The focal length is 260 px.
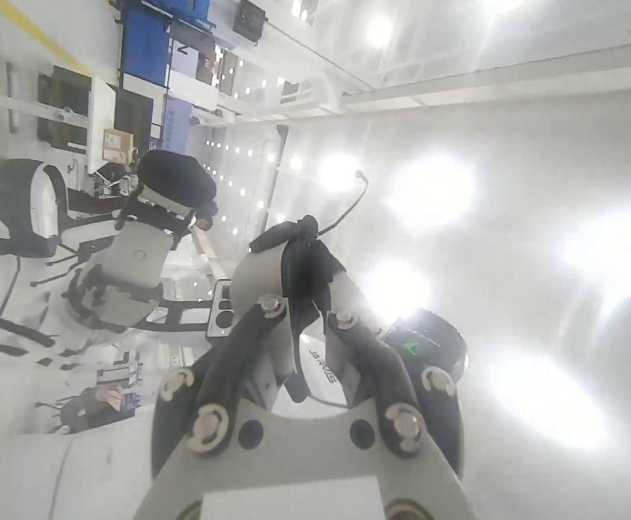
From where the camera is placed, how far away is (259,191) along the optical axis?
22.756ft

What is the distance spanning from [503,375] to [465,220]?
2215mm

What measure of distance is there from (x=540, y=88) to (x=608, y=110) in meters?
0.661

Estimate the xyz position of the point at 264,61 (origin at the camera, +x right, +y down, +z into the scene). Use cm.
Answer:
(-100.3, -391.6, 492.1)

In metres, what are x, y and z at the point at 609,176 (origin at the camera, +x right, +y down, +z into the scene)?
(3.094, -0.885, 2.717)

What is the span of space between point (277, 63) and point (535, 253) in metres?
5.486

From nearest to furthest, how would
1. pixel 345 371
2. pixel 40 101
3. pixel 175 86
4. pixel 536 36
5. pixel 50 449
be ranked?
1. pixel 345 371
2. pixel 50 449
3. pixel 40 101
4. pixel 536 36
5. pixel 175 86

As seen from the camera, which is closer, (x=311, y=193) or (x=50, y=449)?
(x=50, y=449)

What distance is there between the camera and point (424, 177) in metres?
4.223

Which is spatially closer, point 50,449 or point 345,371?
point 345,371

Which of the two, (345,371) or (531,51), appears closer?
(345,371)

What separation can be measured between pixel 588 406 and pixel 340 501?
471.3cm

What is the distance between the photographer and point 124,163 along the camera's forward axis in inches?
79.17

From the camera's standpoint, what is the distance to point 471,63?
3.341 m

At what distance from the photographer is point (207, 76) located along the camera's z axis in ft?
19.751

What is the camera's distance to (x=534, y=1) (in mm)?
2718

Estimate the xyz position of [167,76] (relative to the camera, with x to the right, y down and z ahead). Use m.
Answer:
(-2.907, -3.606, 4.897)

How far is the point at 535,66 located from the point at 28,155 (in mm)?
4923

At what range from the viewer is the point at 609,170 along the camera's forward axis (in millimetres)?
2707

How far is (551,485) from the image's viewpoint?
3.238 meters

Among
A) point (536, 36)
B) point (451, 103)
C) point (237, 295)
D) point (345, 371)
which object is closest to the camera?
point (345, 371)

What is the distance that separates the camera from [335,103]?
17.039 feet

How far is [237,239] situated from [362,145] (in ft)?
13.600
